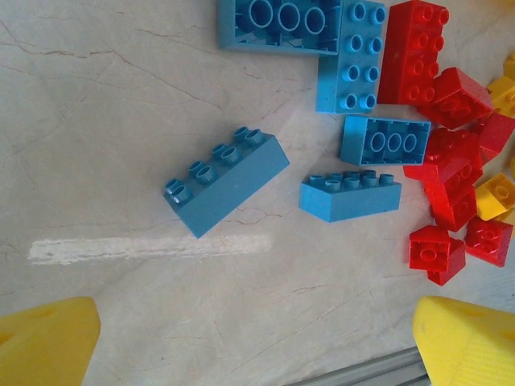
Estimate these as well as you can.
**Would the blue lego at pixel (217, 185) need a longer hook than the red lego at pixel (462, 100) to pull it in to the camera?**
No

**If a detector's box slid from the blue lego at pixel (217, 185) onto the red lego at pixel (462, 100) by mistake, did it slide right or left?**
Right

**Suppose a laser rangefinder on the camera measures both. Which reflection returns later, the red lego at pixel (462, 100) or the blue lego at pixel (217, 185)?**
The red lego

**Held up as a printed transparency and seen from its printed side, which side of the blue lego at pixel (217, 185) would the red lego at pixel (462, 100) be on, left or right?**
Right

